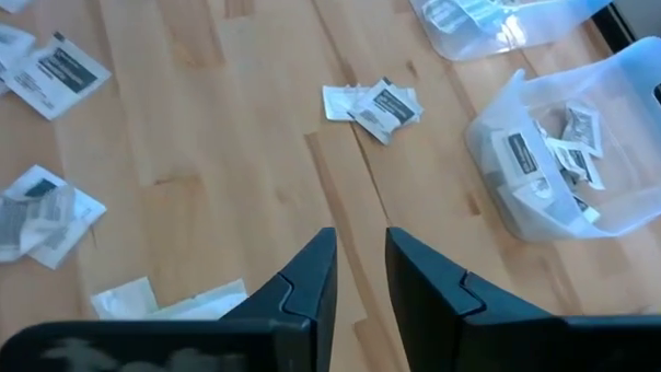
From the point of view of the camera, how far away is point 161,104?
28.5 centimetres

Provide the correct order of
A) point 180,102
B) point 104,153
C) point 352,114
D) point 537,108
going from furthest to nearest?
point 537,108
point 352,114
point 180,102
point 104,153

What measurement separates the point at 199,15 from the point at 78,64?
0.348 feet

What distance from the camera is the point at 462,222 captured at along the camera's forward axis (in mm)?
308

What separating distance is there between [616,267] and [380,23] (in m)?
0.326

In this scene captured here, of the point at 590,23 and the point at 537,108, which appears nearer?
the point at 537,108

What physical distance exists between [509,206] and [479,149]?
58 millimetres

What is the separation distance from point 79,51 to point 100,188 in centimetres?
11.7

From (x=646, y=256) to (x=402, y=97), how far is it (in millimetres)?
283

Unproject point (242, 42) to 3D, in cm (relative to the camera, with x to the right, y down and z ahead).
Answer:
(-7.9, -12.9, 31.9)

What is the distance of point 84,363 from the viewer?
0.111 feet

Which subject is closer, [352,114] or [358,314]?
[358,314]

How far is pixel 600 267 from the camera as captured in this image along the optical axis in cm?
32.4

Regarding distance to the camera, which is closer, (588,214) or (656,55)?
(588,214)

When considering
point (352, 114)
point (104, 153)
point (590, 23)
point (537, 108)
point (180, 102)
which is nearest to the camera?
point (104, 153)

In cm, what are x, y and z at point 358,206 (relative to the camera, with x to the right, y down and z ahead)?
(2.3, 1.6, 29.3)

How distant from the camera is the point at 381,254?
28.4cm

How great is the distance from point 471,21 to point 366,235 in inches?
9.91

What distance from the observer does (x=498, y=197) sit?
1.041 ft

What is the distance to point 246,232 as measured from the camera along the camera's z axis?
0.878 ft

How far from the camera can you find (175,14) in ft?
1.027

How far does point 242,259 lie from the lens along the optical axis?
0.856 ft

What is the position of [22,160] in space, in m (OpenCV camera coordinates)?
(-0.215, -0.018, 0.250)
